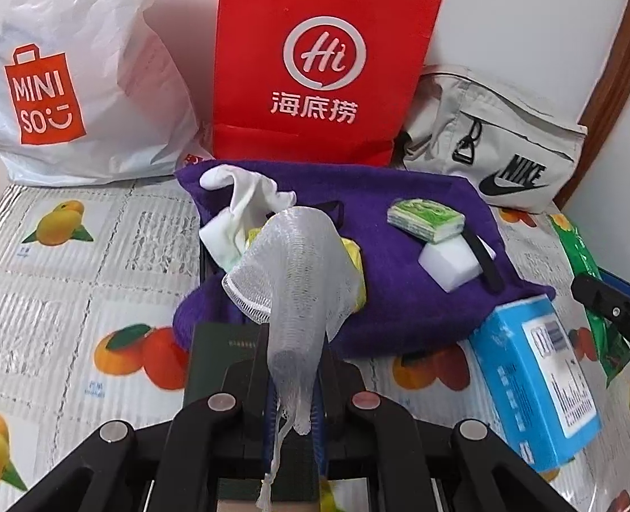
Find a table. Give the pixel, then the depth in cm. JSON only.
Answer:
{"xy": [30, 305], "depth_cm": 23.2}

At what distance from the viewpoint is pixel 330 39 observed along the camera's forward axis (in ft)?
1.001

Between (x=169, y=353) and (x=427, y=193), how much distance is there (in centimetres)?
35.3

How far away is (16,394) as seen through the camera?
0.596 ft

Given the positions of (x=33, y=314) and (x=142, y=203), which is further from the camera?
(x=142, y=203)

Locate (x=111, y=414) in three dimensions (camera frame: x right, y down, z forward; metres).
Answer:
(-0.146, 0.118, 0.204)

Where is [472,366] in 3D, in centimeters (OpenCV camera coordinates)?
(15.4, 10.7, 30.2)

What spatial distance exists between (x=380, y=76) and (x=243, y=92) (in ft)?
0.499

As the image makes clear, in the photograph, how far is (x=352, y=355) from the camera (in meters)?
0.270

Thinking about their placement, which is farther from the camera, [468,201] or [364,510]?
[468,201]

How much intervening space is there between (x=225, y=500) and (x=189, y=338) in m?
0.120

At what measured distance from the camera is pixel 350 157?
1.388 ft

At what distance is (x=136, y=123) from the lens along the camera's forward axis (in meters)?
0.284

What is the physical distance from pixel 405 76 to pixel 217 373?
349mm

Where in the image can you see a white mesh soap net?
(296, 283)

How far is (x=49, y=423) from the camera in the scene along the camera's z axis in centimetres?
18.0

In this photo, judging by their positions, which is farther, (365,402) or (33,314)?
(33,314)

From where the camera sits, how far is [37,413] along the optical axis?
18.0 cm

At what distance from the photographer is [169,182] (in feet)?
1.204
